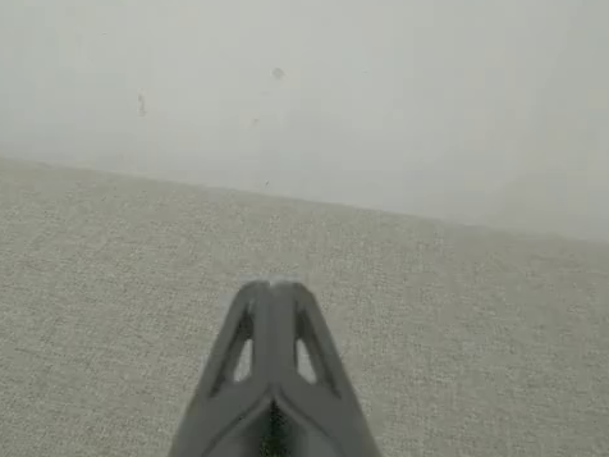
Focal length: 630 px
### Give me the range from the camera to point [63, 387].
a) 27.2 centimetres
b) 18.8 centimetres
a

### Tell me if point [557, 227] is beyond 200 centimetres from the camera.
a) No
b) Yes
a

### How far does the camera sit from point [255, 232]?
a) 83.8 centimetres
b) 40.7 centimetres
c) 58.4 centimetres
b

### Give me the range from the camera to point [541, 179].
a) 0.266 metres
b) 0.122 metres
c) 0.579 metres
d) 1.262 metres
c

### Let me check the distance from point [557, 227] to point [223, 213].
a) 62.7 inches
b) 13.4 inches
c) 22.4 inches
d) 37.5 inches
b

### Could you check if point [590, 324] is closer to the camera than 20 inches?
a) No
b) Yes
b

